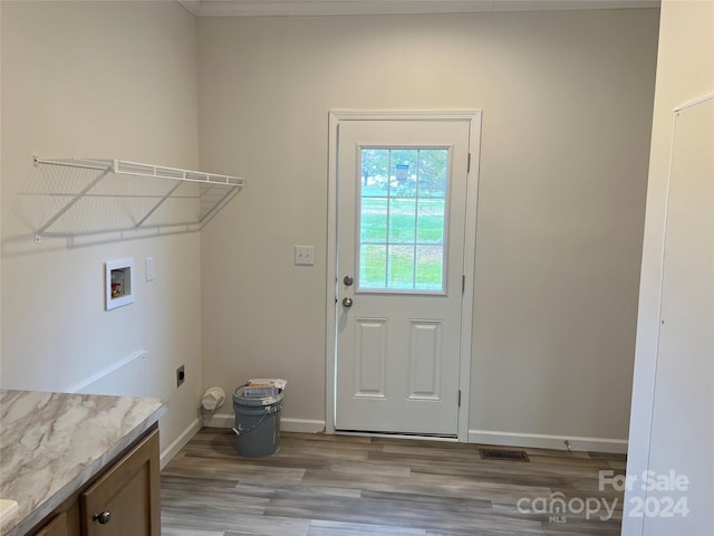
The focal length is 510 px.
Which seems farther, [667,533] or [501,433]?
[501,433]

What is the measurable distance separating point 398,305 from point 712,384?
1833 mm

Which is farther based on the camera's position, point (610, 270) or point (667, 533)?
point (610, 270)

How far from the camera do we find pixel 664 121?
1780 millimetres

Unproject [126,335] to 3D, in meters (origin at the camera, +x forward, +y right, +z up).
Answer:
(2.43, -1.10, -0.32)

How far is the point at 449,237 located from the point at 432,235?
99mm

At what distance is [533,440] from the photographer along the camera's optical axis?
10.2 ft

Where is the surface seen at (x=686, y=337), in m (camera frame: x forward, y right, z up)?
(1.60, 1.04, -0.22)

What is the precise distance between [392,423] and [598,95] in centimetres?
229

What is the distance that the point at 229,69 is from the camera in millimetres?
3045

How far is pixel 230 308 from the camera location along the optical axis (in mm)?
3229

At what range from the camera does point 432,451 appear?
9.97 feet

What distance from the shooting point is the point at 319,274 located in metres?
3.13

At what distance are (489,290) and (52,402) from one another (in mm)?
2304

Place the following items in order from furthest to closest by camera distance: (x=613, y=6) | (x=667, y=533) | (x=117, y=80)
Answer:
(x=613, y=6) → (x=117, y=80) → (x=667, y=533)

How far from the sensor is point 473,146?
2939 millimetres

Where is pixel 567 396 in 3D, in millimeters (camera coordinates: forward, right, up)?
(3070, 1271, -779)

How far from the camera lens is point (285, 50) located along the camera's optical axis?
3.00 meters

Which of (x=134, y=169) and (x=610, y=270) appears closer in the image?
(x=134, y=169)

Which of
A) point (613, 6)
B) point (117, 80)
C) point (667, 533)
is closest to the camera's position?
point (667, 533)

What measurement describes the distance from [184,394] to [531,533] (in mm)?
2038

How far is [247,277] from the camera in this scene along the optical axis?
10.5 feet

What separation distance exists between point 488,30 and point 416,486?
2.53 meters
